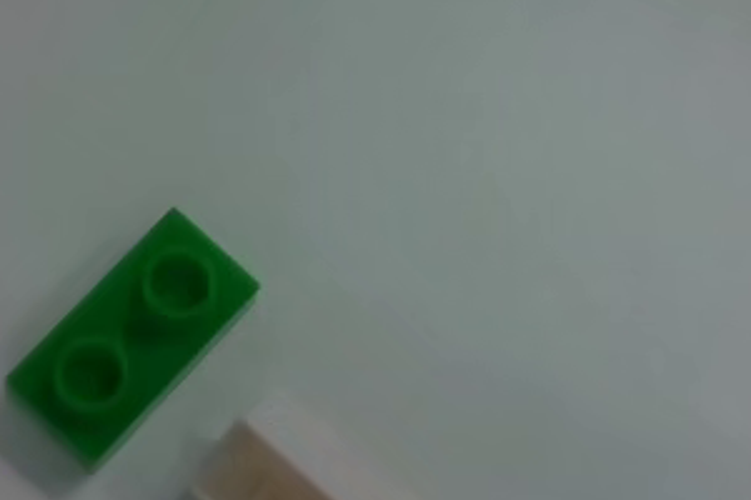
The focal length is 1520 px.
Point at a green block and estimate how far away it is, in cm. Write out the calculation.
Location: (128, 343)
Opposite edges: (50, 426), (216, 246)
Span in the image = sqrt((216 - 50)^2 + (426 - 246)^2) = 245 px
Real span: about 3.0 cm
Distance from the camera = focal length * real span / span in the image = 1520 * 3.0 / 245 = 18.6 cm
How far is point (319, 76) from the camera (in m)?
0.207
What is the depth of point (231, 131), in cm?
20.3
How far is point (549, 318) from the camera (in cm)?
20.0
